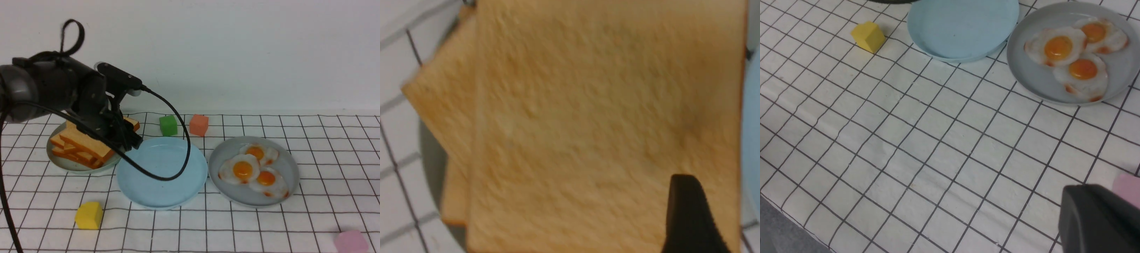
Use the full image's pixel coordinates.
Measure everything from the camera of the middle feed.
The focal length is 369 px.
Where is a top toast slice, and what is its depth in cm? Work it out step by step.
Pixel: (607, 114)
Edge pixels: (476, 115), (739, 117)
Apparent size = √((739 - 476)² + (117 - 115)²) = 263 px
Actual size ≈ 12.5 cm
Distance = focal length × actual size / apparent size = 369 × 12.5 / 263 = 17.5 cm
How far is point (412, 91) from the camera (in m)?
0.193
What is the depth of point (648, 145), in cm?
16.8
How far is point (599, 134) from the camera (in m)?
0.174
